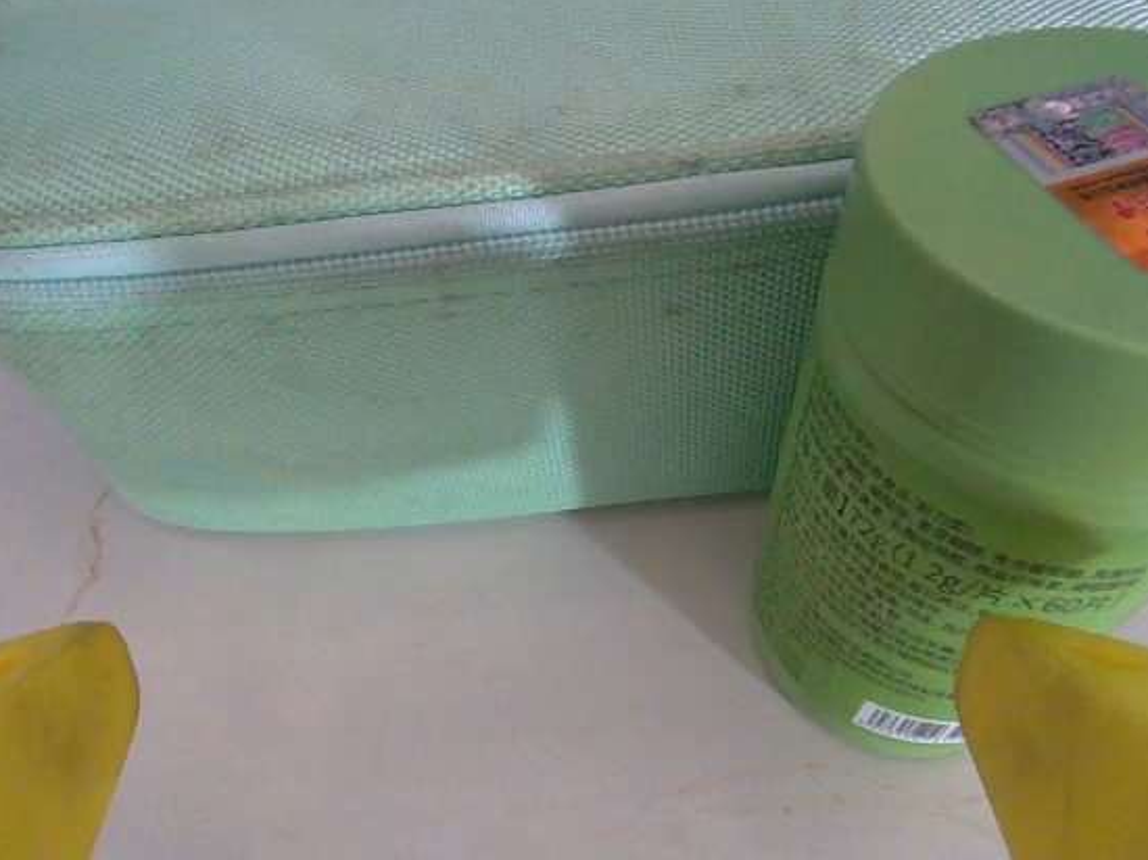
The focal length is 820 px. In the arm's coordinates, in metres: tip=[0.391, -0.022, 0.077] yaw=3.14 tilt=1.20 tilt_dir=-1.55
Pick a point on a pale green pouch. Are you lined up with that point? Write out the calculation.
Pale green pouch: at (445, 170)
Going straight down, the gripper lands at: (573, 813)
Error right in the picture ≈ -0.009 m
Error up in the picture ≈ 0.055 m
Picture right, in the arm's axes = (cos(yaw), sin(yaw)) = (cos(3.14), sin(3.14)) = (-1.000, 0.002)
Picture up, in the arm's axes = (-sin(yaw), cos(yaw)) = (-0.002, -1.000)
Move = error right * picture right + error up * picture up = -0.009 * (-1.000, 0.002) + 0.055 * (-0.002, -1.000) = (0.009, -0.055) m
Goal = tip + move = (0.391, -0.022) + (0.009, -0.055) = (0.400, -0.077) m
Length of the move = sqrt(0.009^2 + (-0.055)^2) = 0.056 m
Lined up (within 0.02 m)? 0.056 >= 0.02, so no
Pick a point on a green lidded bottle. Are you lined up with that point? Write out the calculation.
Green lidded bottle: at (986, 403)
Going straight down, the gripper lands at: (573, 813)
Error right in the picture ≈ 0.043 m
Error up in the picture ≈ 0.008 m
Picture right, in the arm's axes = (cos(yaw), sin(yaw)) = (cos(3.14), sin(3.14)) = (-1.000, 0.002)
Picture up, in the arm's axes = (-sin(yaw), cos(yaw)) = (-0.002, -1.000)
Move = error right * picture right + error up * picture up = 0.043 * (-1.000, 0.002) + 0.008 * (-0.002, -1.000) = (-0.043, -0.008) m
Goal = tip + move = (0.391, -0.022) + (-0.043, -0.008) = (0.348, -0.030) m
Length of the move = sqrt((-0.043)^2 + (-0.008)^2) = 0.044 m
Lined up (within 0.02 m)? 0.044 >= 0.02, so no
